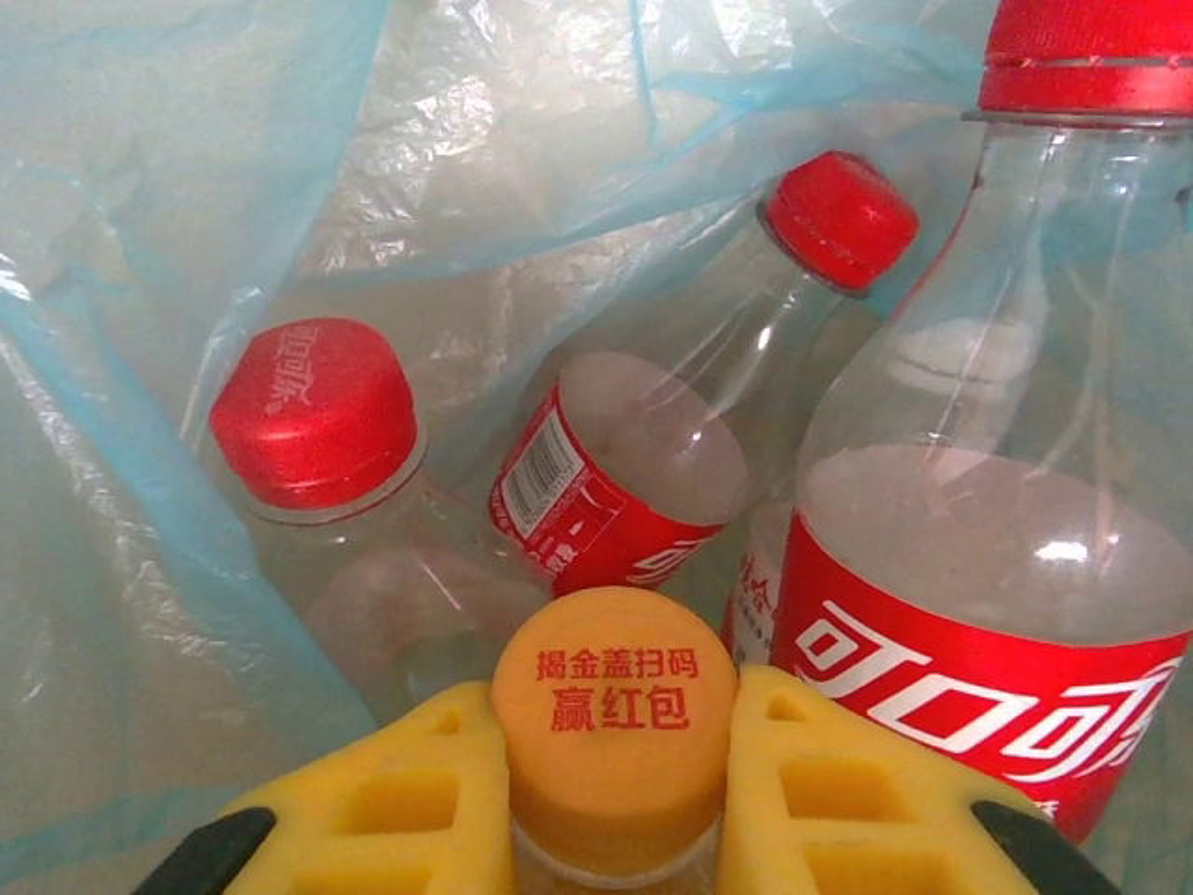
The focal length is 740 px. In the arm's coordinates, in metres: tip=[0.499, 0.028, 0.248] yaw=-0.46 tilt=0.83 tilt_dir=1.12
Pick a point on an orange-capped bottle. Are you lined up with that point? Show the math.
Orange-capped bottle: pixel (617, 700)
Going straight down, the gripper lands at: (612, 727)
Gap right in the picture ≈ 0.000 m
Gap up in the picture ≈ 0.002 m
Picture right, in the arm's axes = (cos(yaw), sin(yaw)) = (cos(-0.46), sin(-0.46)) = (0.896, -0.444)
Picture up, in the arm's axes = (-sin(yaw), cos(yaw)) = (0.444, 0.896)
Move = gap right × picture right + gap up × picture up = 0.000 × (0.896, -0.444) + 0.002 × (0.444, 0.896) = (0.001, 0.002) m
Target = tip + move = (0.499, 0.028) + (0.001, 0.002) = (0.500, 0.030) m
Distance to move = √(0.001² + 0.002²) = 0.002 m
Lined up (within 0.02 m)? 0.002 < 0.02, so yes
